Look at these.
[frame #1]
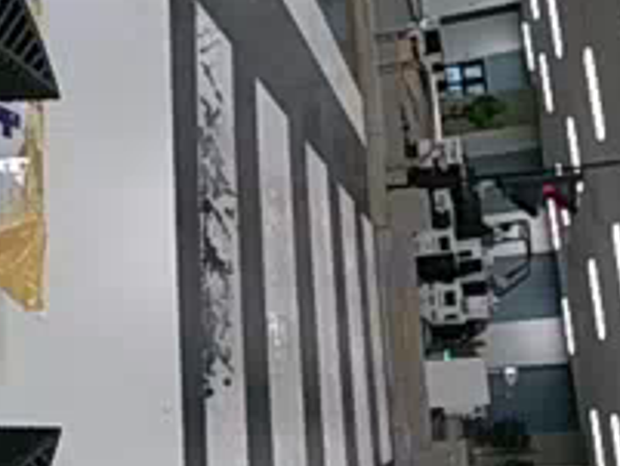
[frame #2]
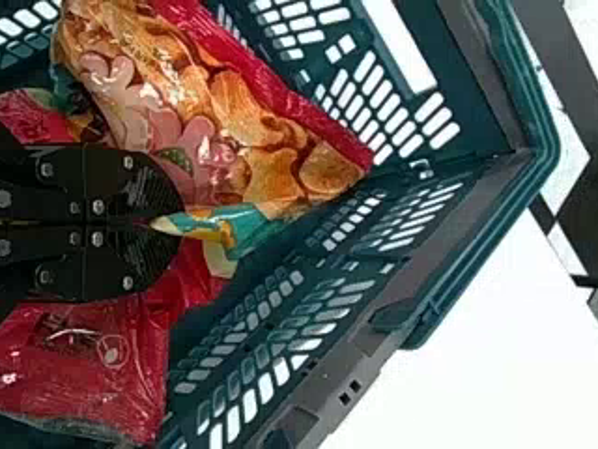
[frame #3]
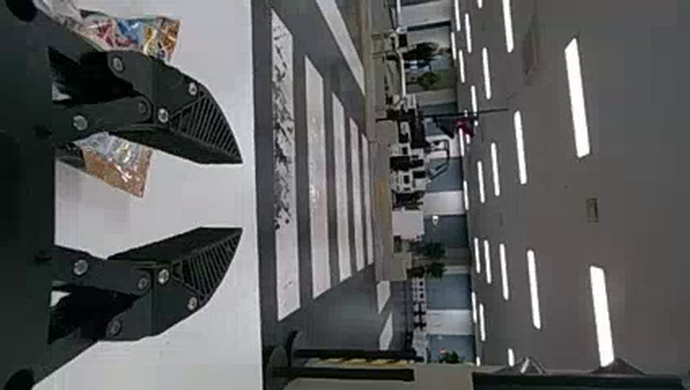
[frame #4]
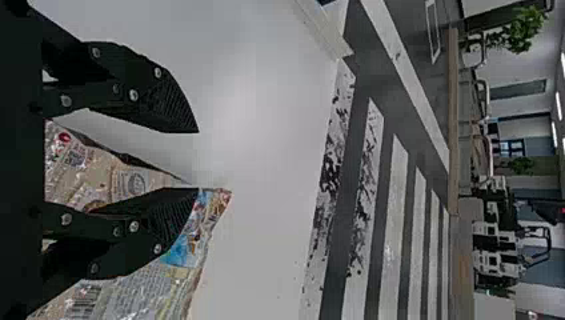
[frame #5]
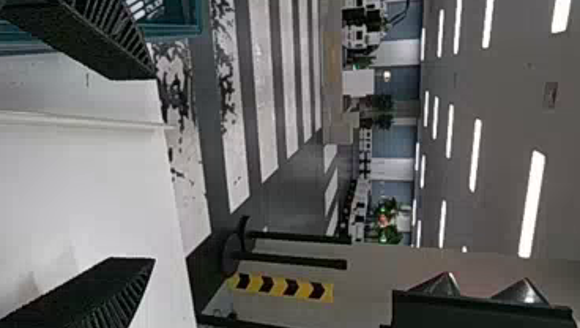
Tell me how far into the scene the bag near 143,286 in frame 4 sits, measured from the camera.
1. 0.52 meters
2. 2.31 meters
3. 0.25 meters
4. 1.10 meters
3. 0.25 meters
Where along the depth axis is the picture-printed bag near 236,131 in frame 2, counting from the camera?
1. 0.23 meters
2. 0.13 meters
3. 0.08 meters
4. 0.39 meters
1. 0.23 meters
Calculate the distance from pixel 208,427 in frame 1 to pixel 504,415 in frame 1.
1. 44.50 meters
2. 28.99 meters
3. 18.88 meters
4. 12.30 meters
4. 12.30 meters
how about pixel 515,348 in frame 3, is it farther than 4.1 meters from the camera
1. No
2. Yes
2. Yes
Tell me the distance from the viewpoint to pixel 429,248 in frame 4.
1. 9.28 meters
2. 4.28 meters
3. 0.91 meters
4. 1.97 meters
2. 4.28 meters
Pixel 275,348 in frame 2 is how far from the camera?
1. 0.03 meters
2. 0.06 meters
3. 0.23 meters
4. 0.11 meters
3. 0.23 meters
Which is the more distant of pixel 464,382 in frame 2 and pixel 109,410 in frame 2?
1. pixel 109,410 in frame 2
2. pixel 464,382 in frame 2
2. pixel 464,382 in frame 2
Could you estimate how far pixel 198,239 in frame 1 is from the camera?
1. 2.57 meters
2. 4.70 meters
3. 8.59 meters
1. 2.57 meters
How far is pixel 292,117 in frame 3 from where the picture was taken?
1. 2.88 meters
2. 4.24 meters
1. 2.88 meters
